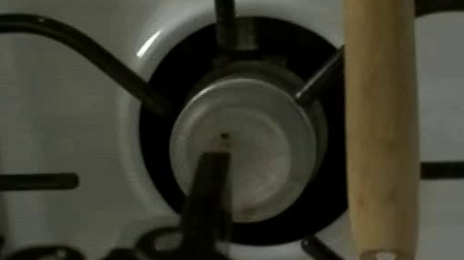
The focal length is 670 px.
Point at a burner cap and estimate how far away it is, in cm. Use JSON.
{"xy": [242, 117], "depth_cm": 27.0}
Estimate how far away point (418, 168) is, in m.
0.217
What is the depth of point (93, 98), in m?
0.288
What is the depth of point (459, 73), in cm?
27.5
